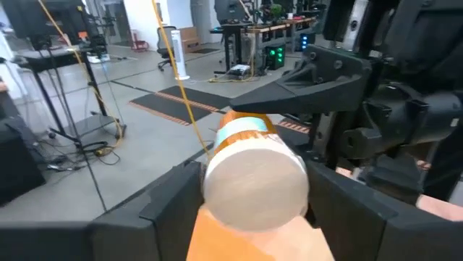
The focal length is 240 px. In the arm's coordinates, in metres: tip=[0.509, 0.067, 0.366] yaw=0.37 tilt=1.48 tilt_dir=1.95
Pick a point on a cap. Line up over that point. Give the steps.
Cap: at (252, 180)
Going straight down, the gripper lands at: (254, 173)
Error right in the image ≈ -0.002 m
Error up in the image ≈ -0.012 m
Image right, in the arm's axes = (cos(yaw), sin(yaw)) = (cos(0.37), sin(0.37)) = (0.932, 0.362)
Image up, in the arm's axes = (-sin(yaw), cos(yaw)) = (-0.362, 0.932)
Move = error right · image right + error up · image up = -0.002 · (0.932, 0.362) + (-0.012) · (-0.362, 0.932) = (0.002, -0.012) m
Goal = tip + move = (0.509, 0.067) + (0.002, -0.012) = (0.511, 0.055) m
Distance to move = √(0.002² + (-0.012)²) = 0.012 m
Lined up before moving (within 0.02 m)? 0.012 < 0.02, so yes
